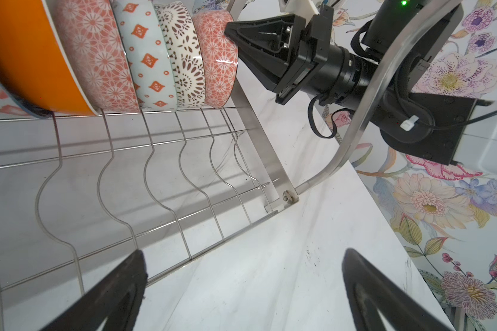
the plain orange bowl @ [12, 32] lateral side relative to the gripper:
left
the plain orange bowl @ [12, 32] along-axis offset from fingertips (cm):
8.8
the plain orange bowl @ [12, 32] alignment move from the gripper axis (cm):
15.0 to the left / 9.2 up
